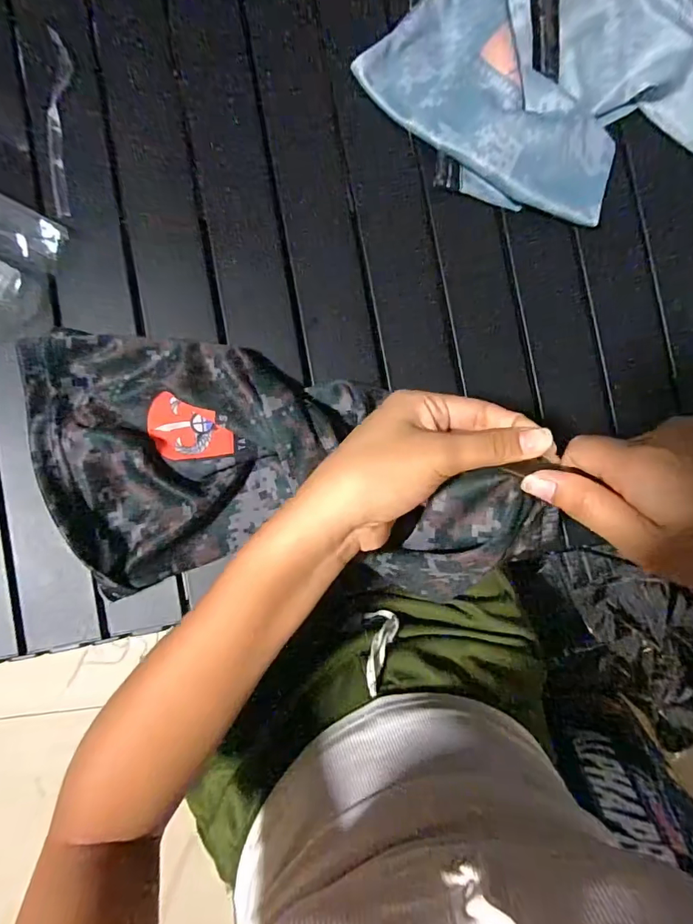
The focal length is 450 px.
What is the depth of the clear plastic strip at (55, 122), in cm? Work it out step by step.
Opposite edges: (61, 37), (59, 220)
Physical size ≈ 13.6 cm
Size in the image = sqrt((61 - 59)^2 + (220 - 37)^2) = 183 px
Depth = focal length * physical size / size in the image = 450 * 13.6 / 183 = 33.4 cm
